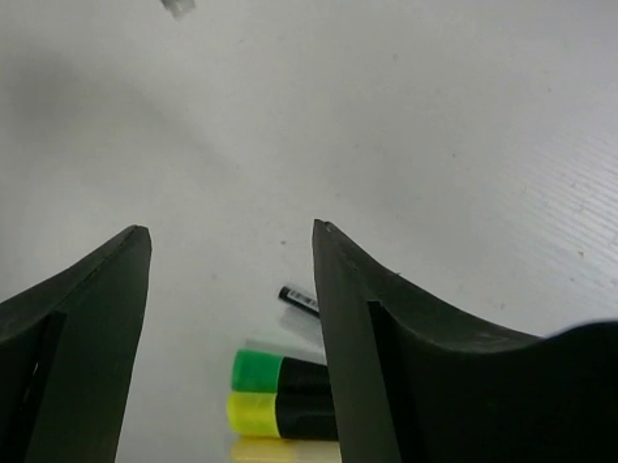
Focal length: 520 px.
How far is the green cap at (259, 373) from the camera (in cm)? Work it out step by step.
Actual size ≈ 2.9 cm
Edges: (234, 369), (278, 376)
Size in the image = √((278 − 234)² + (376 − 369)²) = 45 px
Depth = focal length × actual size ÷ size in the image = 520 × 2.9 ÷ 45 = 33.5 cm
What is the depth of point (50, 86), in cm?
48.2
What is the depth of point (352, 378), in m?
0.09
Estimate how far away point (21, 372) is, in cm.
6.6
